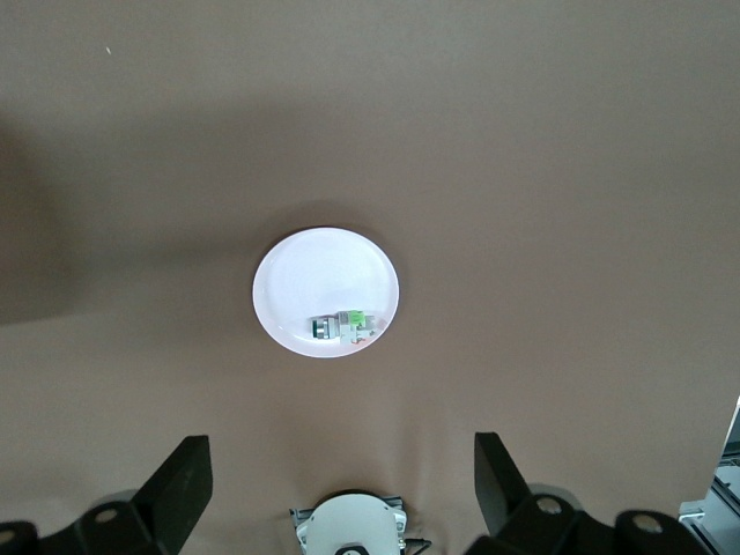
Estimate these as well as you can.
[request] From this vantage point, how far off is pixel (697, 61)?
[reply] 50.6 cm
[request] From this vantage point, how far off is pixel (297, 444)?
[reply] 68.9 cm
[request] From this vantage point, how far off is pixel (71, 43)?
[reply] 44.0 cm
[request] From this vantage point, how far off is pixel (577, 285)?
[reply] 61.7 cm
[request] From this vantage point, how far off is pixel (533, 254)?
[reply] 59.0 cm
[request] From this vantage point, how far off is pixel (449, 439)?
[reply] 71.6 cm
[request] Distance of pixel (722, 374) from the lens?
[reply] 71.6 cm
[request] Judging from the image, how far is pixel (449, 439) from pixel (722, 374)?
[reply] 45.4 cm
